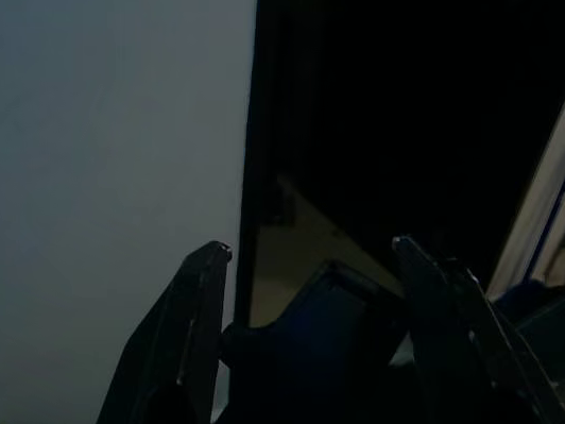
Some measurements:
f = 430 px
The estimated depth of the point at (34, 209) from the camera is 0.500 m.
The z-distance from the camera to the point at (525, 387) is 0.067 m.
Depth comparison of the point at (140, 209) and the point at (70, 66): the farther is the point at (140, 209).
